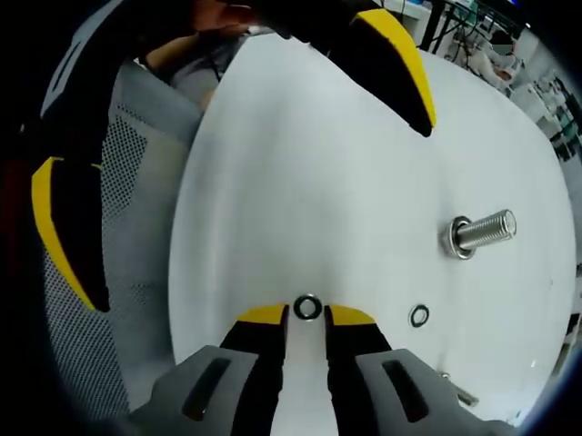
Query: Which one's nearer, pixel <141, 215> or the washer near <308, 307>?
Result: washer near <308, 307>
Query: Pixel <367, 183> vs pixel <236, 115>, which is nearer the lens?
Result: pixel <367, 183>
Query: Pixel <443, 113> is it farther from camera than pixel <285, 381>?
Result: yes
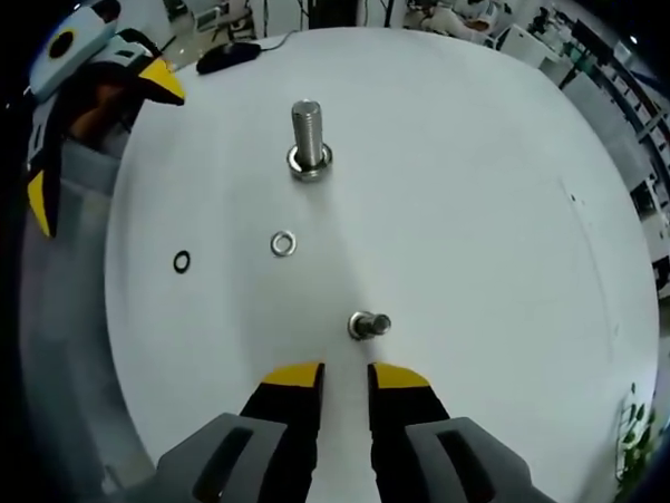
Query: Which one's nearer, pixel <416, 216> or pixel <321, 328>?
Result: pixel <321, 328>
Query: Pixel <358, 73> vs pixel <219, 258>, which is nearer the lens?
Result: pixel <219, 258>
